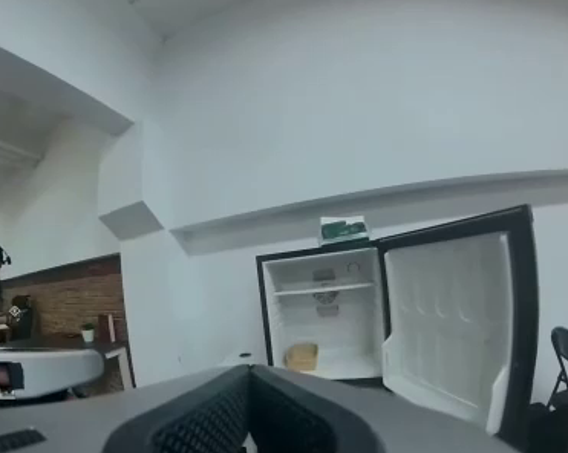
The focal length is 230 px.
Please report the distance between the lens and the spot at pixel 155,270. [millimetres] 1178 millimeters
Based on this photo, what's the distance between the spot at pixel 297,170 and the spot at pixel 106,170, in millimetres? 1156 millimeters
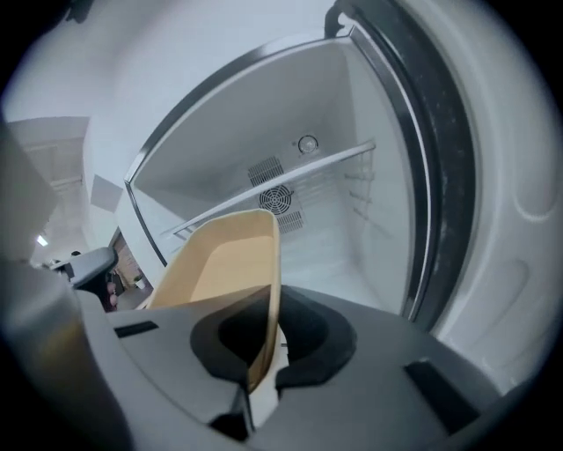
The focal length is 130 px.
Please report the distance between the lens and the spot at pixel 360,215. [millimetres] 259 millimeters
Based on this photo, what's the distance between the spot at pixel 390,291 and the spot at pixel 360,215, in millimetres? 162 millimeters
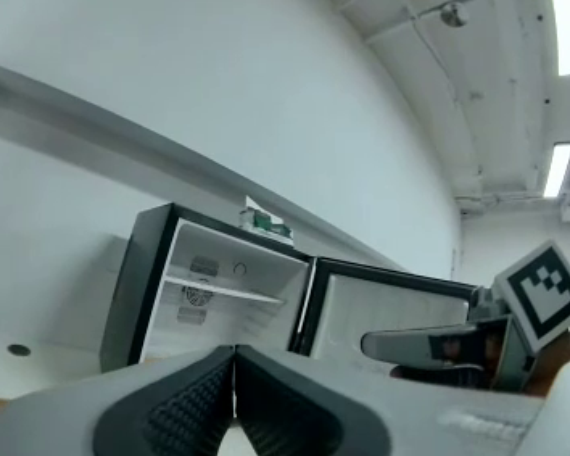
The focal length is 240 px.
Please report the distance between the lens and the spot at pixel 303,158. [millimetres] 1071 millimeters
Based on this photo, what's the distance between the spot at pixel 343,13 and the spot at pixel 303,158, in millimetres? 1476 millimeters
